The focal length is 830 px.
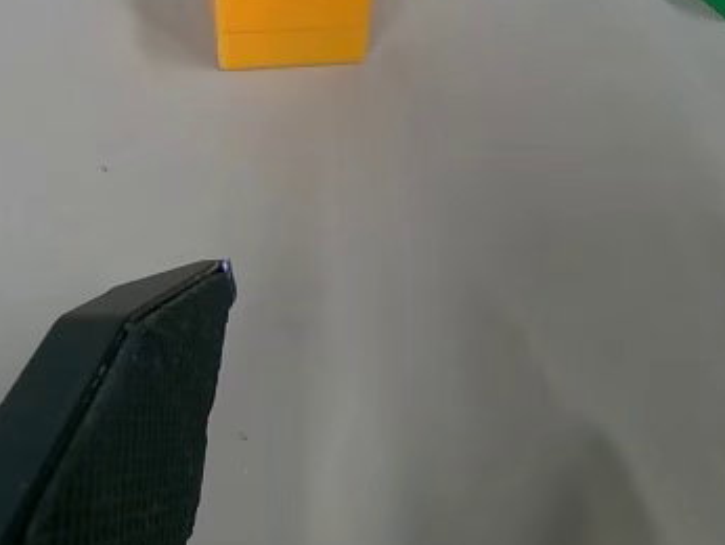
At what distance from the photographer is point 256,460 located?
0.120 metres

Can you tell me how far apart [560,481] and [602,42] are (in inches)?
4.57

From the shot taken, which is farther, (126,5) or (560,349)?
(126,5)

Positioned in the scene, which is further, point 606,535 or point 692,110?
point 692,110

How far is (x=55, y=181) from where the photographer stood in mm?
152

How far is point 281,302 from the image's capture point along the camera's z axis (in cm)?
13.8

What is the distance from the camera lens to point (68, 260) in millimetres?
141

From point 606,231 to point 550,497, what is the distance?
56 mm

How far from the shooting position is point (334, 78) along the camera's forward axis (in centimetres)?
17.6

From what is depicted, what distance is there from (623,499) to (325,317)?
0.177ft

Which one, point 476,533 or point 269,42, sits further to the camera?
point 269,42

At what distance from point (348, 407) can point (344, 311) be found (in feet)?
0.058

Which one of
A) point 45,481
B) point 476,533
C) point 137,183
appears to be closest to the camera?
point 45,481

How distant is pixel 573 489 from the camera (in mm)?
119

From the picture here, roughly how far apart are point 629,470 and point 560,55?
10.4cm

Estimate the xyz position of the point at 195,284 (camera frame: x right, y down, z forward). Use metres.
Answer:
(-0.018, 0.001, 0.093)

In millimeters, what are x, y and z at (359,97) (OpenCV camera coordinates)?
(0, -37, 173)

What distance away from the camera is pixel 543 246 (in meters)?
0.149

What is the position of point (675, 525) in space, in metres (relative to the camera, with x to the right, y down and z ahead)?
(0.045, 0.036, 0.116)

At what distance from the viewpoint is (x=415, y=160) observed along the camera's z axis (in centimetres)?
16.2

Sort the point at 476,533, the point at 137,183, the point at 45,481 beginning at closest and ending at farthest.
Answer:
the point at 45,481 < the point at 476,533 < the point at 137,183

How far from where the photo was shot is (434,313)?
138mm

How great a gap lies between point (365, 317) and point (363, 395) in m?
0.015
